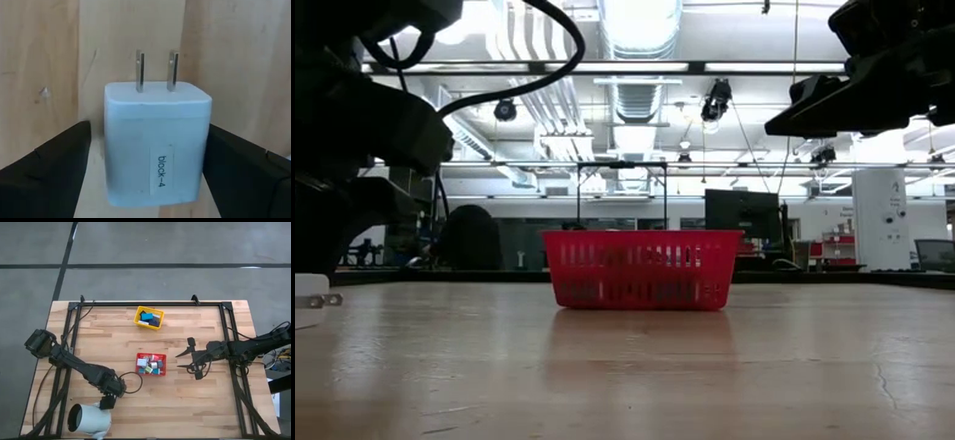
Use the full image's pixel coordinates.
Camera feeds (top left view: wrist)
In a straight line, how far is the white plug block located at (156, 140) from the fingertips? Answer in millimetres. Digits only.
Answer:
32
